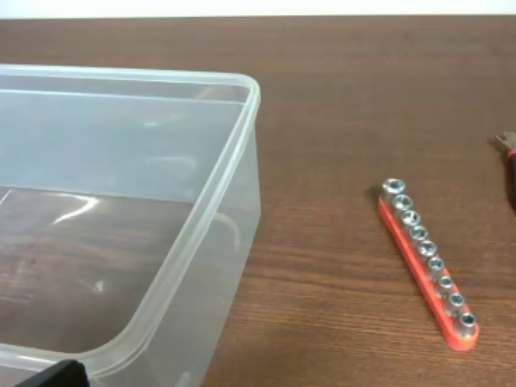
If the orange socket rail located at (463, 344) is the target, which direction of camera turn would correct the aim, left or right?
right
Suppose the picture is rotated 270 degrees counterclockwise. Is the container located at (58, 181) then in the bottom or top half?
top
